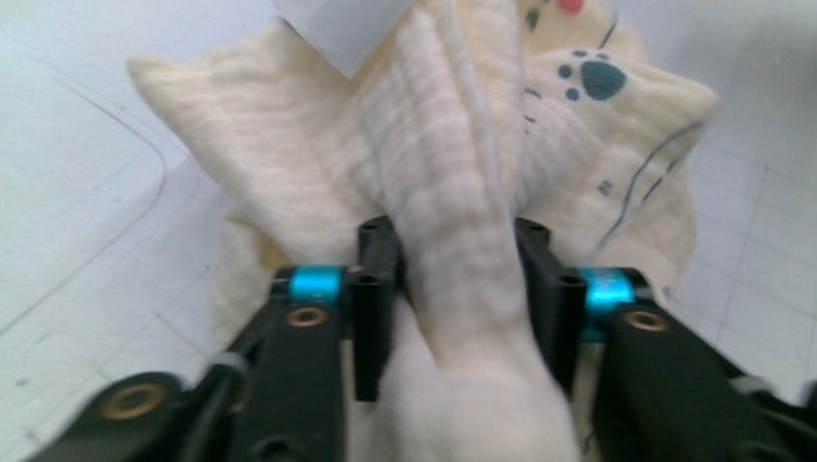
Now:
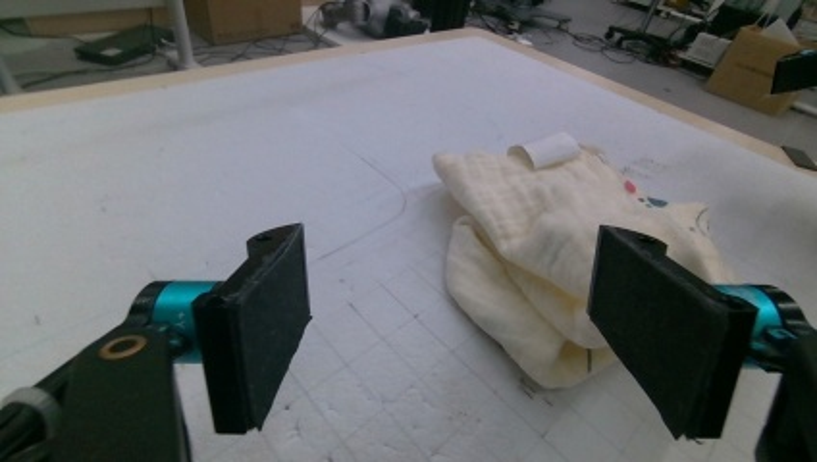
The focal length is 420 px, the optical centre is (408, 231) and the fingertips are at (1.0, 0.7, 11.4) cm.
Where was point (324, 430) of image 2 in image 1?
out of view
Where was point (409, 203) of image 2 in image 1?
[172, 177]
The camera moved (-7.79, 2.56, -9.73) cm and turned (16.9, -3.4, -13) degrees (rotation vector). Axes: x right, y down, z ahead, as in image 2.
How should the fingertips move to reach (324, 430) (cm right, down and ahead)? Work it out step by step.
Same point in image 1: out of view, so can't triangulate
Depth by eye ~ 15.1 cm
Right of the camera = (x - centre x) * depth / focal length = (324 - 408) * 15.1 / 420 = -3.0 cm
Down from the camera = (y - centre y) * depth / focal length = (430 - 231) * 15.1 / 420 = 7.2 cm
Offset = (right, down, depth) - fingertips = (-3.0, 7.2, 15.1) - (1.0, 0.7, 11.4) = (-4.0, 6.5, 3.7) cm
Between the fingers? no
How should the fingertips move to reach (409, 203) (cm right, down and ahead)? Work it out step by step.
Same point in image 1: (172, 177)
Lens distortion: small
Corrected for the turn = (172, 177) rotated by (-16.9, 3.4, 13) degrees = (210, 253)
Parallax in x = 210 - 409 = -199 px
Pixels from centre = 210 - 408 = -198 px
Depth = (focal length * move right - pixels from centre * move ahead) / parallax = (420 * (-7.79) - (-198) * (-9.73)) / (-199) = (-3271.8 - 1926.54) / (-199) = -5198.34 / (-199) = 26.1 cm
Right of the camera = (x - centre x) * depth / focal length = (409 - 408) * 26.1 / 420 = 0.1 cm
Down from the camera = (y - centre y) * depth / focal length = (203 - 231) * 26.1 / 420 = -1.7 cm
Offset = (right, down, depth) - fingertips = (0.1, -1.7, 26.1) - (1.0, 0.7, 11.4) = (-0.9, -2.4, 14.7) cm
Between the fingers? no
